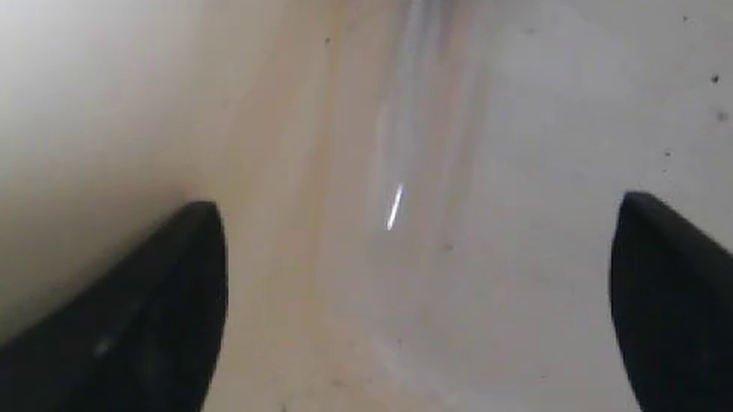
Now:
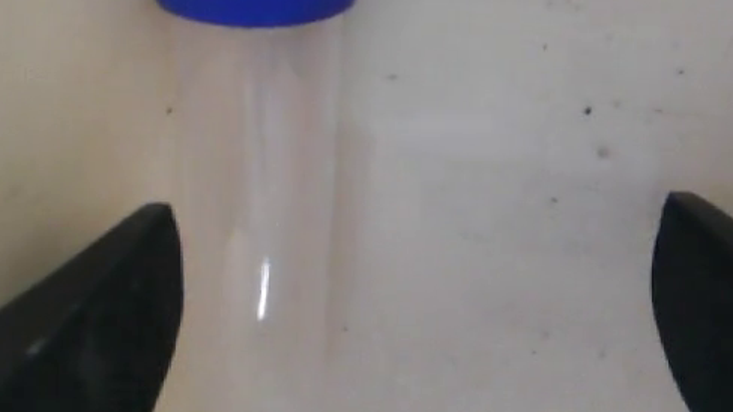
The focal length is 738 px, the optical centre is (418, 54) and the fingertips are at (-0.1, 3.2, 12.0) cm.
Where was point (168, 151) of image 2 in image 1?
[322, 77]
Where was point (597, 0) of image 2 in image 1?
out of view
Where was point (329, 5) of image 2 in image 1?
out of view
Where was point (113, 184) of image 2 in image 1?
[273, 100]
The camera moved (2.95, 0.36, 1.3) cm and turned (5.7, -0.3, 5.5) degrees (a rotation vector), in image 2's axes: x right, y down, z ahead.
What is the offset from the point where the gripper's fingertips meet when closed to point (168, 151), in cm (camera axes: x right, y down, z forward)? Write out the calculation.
In image 1: (322, 77)
Lens distortion: small
Without the rotation = (322, 77) rotated by (-5.7, 0.3, -5.5) degrees = (331, 160)
Disparity in x = 331 - 168 = 163 px
Pixels from centre = 331 - 418 = -87 px
Depth = (focal length * move right - pixels from centre * move ahead) / disparity = (738 * 2.95 - (-87) * 1.3) / 163 = (2177.1 - (-113.1)) / 163 = 2290.2 / 163 = 14.1 cm
Right of the camera = (x - centre x) * depth / focal length = (168 - 418) * 14.1 / 738 = -4.8 cm
Down from the camera = (y - centre y) * depth / focal length = (151 - 54) * 14.1 / 738 = 1.9 cm
From the fingertips = (right, down, depth) - fingertips = (-4.8, 1.9, 14.1) - (-0.1, 3.2, 12.0) = (-4.7, -1.3, 2.1) cm
Between the fingers? no
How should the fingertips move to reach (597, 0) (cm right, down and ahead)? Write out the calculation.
In image 1: out of view, so can't triangulate
Depth: about 12.5 cm
Right of the camera = (x - centre x) * depth / focal length = (597 - 418) * 12.5 / 738 = 3.0 cm
Down from the camera = (y - centre y) * depth / focal length = (0 - 54) * 12.5 / 738 = -0.9 cm
From the fingertips = (right, down, depth) - fingertips = (3.0, -0.9, 12.5) - (-0.1, 3.2, 12.0) = (3.1, -4.1, 0.5) cm
Between the fingers? no
